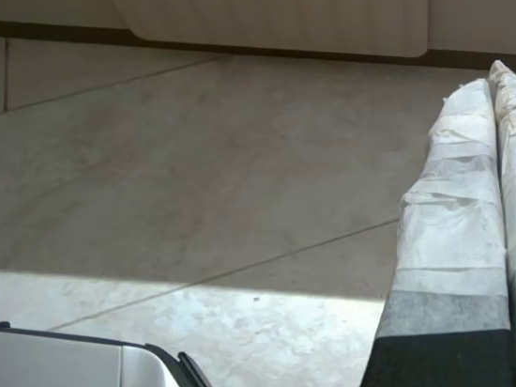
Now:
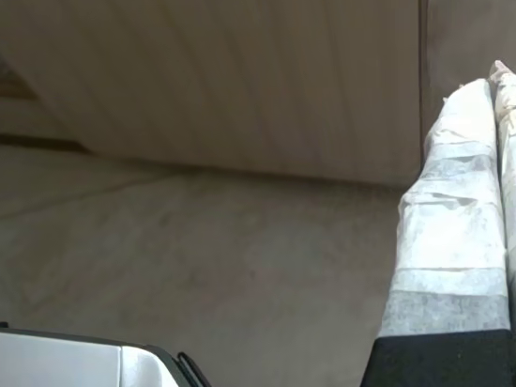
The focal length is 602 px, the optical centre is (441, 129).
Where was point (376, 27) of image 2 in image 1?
out of view
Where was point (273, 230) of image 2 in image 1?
[299, 102]
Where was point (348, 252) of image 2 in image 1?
[366, 117]
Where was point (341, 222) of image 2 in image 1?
[359, 94]
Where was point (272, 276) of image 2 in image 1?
[300, 137]
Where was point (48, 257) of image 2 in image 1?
[101, 128]
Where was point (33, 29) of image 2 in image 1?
out of view
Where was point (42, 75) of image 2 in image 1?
out of view
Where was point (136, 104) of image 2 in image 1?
out of view
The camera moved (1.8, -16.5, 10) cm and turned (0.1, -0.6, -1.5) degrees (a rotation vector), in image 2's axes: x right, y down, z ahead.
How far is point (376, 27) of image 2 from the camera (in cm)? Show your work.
Same point in image 1: out of view, so can't triangulate
Estimated depth ≈ 47.7 cm
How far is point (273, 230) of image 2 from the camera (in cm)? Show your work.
Same point in image 1: (299, 102)
Lens distortion: small
Without the rotation = (299, 102) rotated by (-0.1, 0.6, 1.5) degrees = (306, 100)
Disparity in y = 100 - 230 = -130 px
Pixels from centre = 100 - 129 = -29 px
Depth = (focal length · move down - pixels from centre · move ahead) / disparity = (602 · (-16.5) - (-29) · 10) / (-130) = (-9933 - (-290)) / (-130) = -9643 / (-130) = 74.2 cm
